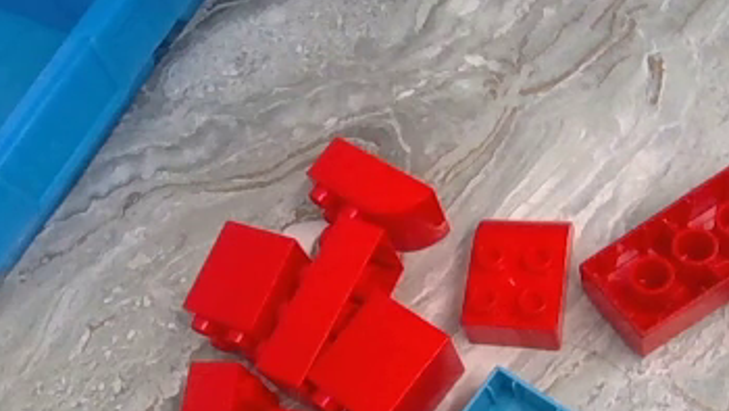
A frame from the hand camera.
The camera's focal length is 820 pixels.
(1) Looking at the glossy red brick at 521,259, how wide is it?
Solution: 1.2 in.
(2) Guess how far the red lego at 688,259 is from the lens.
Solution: 10.3 in.
